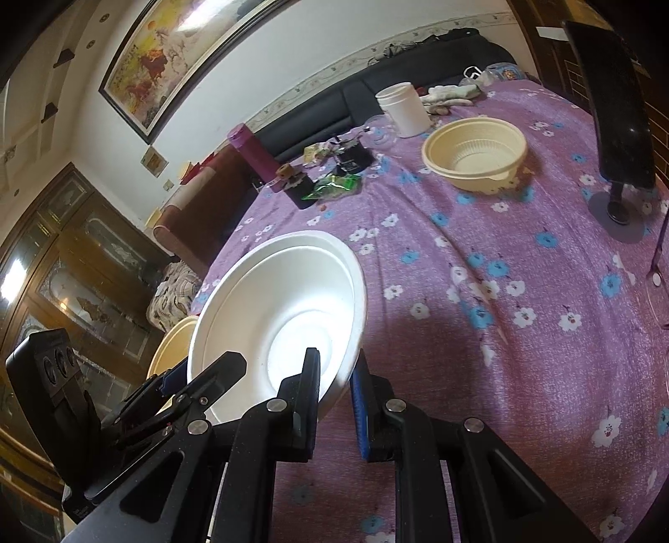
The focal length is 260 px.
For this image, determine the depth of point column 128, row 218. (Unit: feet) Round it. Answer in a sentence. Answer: I'd estimate 8 ft.
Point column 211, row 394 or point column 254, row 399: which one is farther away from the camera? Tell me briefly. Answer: Probably point column 254, row 399.
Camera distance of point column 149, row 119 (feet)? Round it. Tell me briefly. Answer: Estimated at 5 ft.
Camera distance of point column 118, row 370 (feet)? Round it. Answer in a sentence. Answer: I'd estimate 7 ft.
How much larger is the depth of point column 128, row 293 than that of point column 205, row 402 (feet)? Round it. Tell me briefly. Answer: Roughly 8 ft.
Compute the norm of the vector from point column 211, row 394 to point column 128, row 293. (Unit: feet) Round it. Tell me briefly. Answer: Approximately 11 ft.
